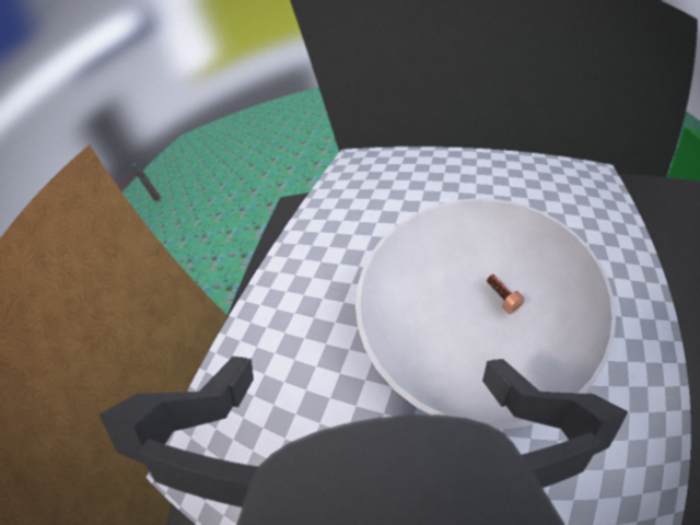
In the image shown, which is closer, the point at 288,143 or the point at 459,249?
the point at 459,249

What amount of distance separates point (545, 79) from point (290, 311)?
2.126ft

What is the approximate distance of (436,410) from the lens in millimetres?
117

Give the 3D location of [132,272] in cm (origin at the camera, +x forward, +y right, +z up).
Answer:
(40.3, -37.8, -1.8)

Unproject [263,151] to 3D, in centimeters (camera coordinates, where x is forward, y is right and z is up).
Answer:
(254.5, -83.4, 106.5)

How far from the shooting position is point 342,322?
205 mm

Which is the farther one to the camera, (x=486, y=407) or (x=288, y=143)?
(x=288, y=143)

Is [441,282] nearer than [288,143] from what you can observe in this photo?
Yes

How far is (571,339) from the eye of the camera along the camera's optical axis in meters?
0.135

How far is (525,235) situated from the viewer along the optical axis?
0.617 ft

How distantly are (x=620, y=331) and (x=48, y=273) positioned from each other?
2.040 feet

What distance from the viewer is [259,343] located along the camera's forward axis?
20.8cm

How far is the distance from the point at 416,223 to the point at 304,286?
0.103 metres

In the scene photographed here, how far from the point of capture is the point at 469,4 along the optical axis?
347 mm

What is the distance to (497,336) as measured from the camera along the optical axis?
16.2 cm

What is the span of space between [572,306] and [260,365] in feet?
0.723

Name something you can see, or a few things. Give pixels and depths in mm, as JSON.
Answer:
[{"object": "bowl", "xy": [465, 322], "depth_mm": 176}, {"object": "bolt", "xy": [510, 299], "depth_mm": 162}]

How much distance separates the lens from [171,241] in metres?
1.907
